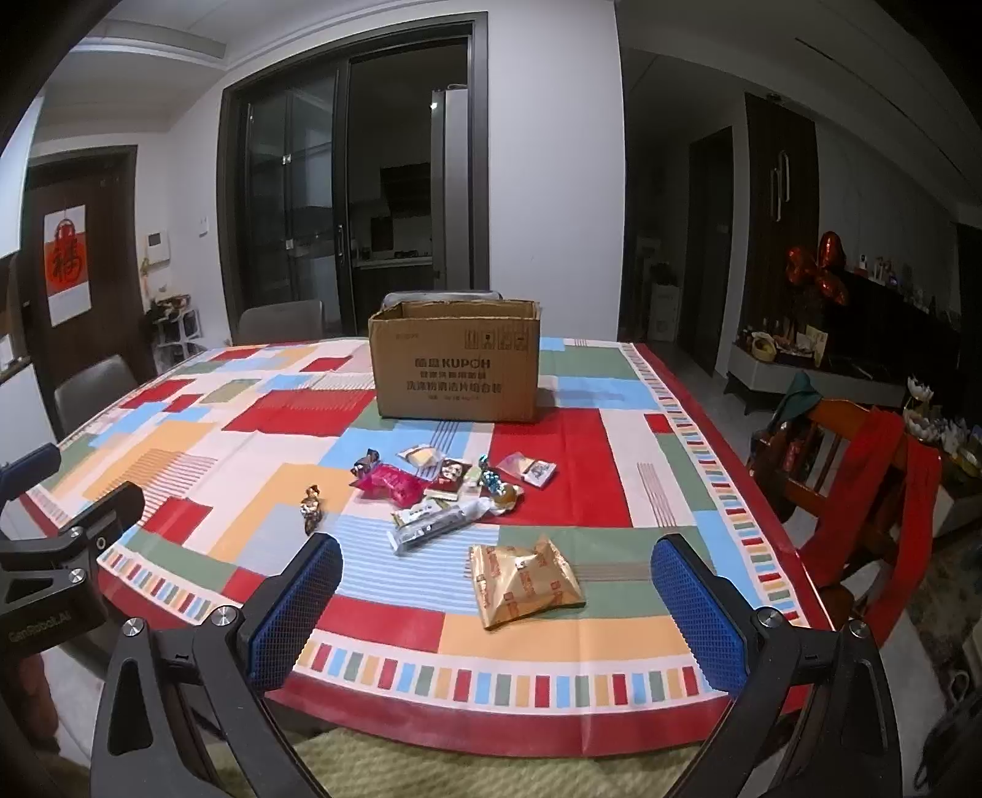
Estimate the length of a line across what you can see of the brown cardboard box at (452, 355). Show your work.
Real size ~ 23.2 cm
Edges: (370, 353), (538, 359)
Size in pixels = sqrt((538 - 370)**2 + (359 - 353)**2) = 168 px
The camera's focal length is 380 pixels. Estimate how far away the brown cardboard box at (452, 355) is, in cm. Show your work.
Depth = focal length * real size / size in pixels = 380 * 23.2 / 168 = 52.5 cm
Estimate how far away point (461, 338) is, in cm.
48.3
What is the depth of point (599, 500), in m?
0.387
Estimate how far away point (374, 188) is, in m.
3.321
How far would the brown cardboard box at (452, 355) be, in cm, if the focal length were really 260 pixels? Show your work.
Depth = focal length * real size / size in pixels = 260 * 23.2 / 168 = 35.9 cm
